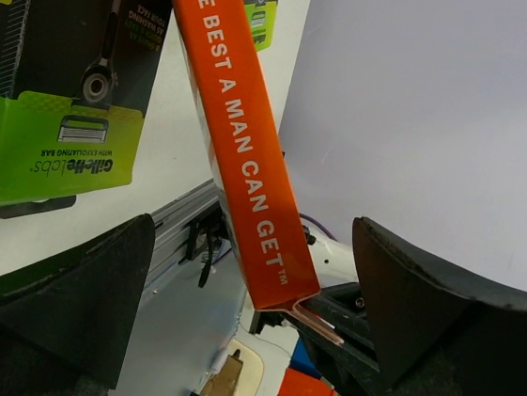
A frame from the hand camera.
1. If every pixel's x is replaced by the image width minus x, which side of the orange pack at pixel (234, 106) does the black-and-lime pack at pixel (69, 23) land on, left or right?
right
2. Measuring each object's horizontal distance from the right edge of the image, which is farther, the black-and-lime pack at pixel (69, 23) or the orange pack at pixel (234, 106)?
the black-and-lime pack
